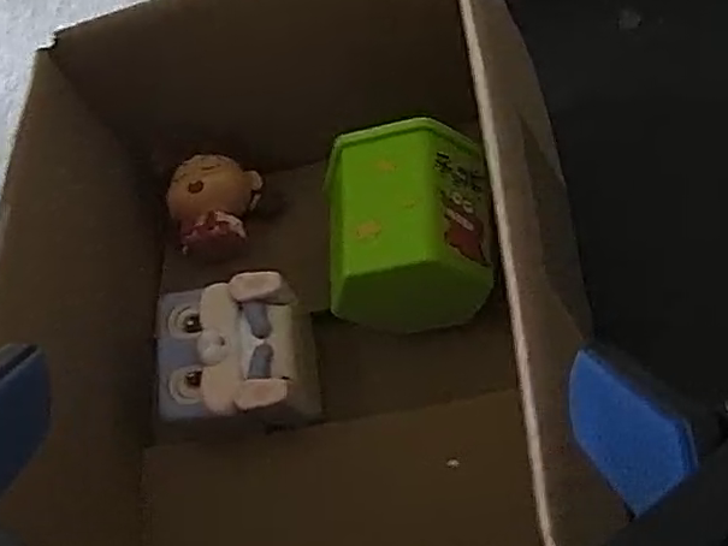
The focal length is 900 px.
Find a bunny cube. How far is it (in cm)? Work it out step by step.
Location: (231, 350)
Edges: (239, 274), (239, 420)
Size in the image = 420 - 274 = 146 px
Real size: about 4.5 cm
Distance from the camera = focal length * real size / size in the image = 900 * 4.5 / 146 = 27.7 cm
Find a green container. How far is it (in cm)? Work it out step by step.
Location: (406, 224)
Edges: (405, 120), (414, 332)
Size in the image = sqrt((414 - 405)^2 + (332 - 120)^2) = 212 px
Real size: about 6.6 cm
Distance from the camera = focal length * real size / size in the image = 900 * 6.6 / 212 = 28.0 cm
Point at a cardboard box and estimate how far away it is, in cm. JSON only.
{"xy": [485, 83], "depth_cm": 22.1}
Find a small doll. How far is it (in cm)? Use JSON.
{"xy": [208, 200], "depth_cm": 32.2}
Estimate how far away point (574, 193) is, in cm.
30.6
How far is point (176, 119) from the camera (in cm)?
32.9
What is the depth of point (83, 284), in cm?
29.3
